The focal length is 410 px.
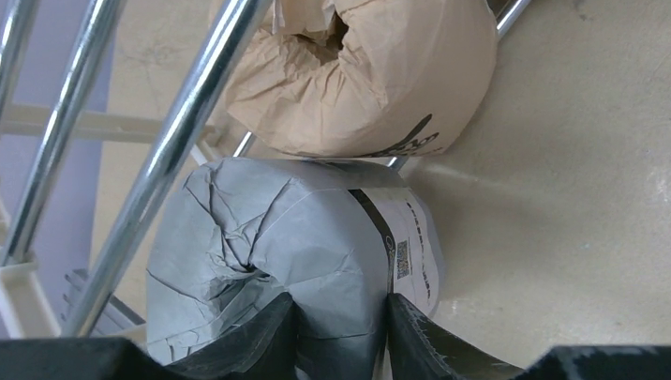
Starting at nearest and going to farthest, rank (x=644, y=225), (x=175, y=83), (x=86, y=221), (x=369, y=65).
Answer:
1. (x=369, y=65)
2. (x=644, y=225)
3. (x=175, y=83)
4. (x=86, y=221)

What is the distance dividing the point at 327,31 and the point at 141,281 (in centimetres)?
41.3

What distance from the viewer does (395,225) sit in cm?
15.9

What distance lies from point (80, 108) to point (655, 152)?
26.5 centimetres

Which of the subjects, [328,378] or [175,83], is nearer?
[328,378]

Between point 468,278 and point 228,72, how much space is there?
0.686ft

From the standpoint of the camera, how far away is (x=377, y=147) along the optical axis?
0.528 feet

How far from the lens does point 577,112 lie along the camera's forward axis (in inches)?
8.73

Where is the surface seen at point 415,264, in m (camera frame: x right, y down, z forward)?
(0.033, 0.031, 0.168)

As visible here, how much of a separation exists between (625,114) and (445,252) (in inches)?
5.05

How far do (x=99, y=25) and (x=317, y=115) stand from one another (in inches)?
3.06

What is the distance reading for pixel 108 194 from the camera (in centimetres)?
49.9

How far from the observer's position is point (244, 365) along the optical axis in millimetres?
73

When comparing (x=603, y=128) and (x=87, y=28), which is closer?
(x=87, y=28)

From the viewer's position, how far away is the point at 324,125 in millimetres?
142

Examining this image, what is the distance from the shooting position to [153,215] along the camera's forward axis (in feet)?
0.42

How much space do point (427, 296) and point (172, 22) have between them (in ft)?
1.25

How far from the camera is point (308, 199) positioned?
0.436ft

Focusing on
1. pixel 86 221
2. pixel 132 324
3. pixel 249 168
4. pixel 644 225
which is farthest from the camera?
pixel 86 221

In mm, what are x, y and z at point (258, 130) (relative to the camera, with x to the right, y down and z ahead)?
(-30, -23, 163)

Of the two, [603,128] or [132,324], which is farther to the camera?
[132,324]

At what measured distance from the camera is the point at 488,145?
24.9cm

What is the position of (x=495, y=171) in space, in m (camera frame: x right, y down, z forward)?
(0.099, -0.011, 0.247)
